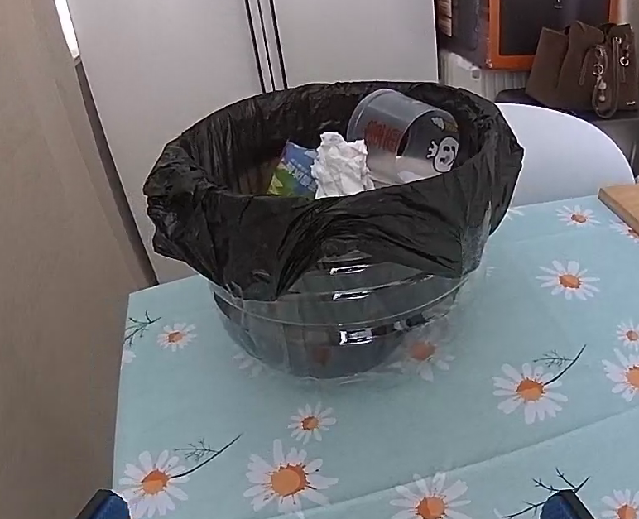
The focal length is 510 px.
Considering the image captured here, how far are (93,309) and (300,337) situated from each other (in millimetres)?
737

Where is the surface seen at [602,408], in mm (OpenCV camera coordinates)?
(225, 110, 347)

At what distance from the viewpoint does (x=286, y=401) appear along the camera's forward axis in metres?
0.401

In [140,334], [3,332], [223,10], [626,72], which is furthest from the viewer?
[223,10]

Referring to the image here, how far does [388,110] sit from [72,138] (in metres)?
0.900

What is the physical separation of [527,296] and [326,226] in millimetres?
275

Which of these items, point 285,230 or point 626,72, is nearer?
point 285,230

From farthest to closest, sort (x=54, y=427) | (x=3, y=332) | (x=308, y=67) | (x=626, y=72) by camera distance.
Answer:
(x=308, y=67) > (x=626, y=72) > (x=54, y=427) > (x=3, y=332)

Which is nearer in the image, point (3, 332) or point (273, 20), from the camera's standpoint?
point (3, 332)

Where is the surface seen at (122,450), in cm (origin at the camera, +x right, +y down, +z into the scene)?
(-16.5, 15.2, 37.6)

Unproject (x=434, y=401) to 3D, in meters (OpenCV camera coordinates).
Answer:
(0.090, 0.109, 0.381)

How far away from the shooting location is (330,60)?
1.399 metres

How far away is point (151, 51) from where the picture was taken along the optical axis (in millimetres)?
1269

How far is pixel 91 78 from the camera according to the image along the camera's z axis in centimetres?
126.1

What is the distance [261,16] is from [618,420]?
1297 millimetres

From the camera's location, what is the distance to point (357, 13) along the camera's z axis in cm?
133.6

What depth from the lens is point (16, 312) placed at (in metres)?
0.632

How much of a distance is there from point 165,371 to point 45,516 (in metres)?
0.316

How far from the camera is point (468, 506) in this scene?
30.2 centimetres

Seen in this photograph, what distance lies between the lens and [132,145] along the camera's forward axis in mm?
1401

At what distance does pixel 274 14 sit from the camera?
1291 millimetres

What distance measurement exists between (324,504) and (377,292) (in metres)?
0.149

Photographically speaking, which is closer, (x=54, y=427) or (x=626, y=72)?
(x=54, y=427)
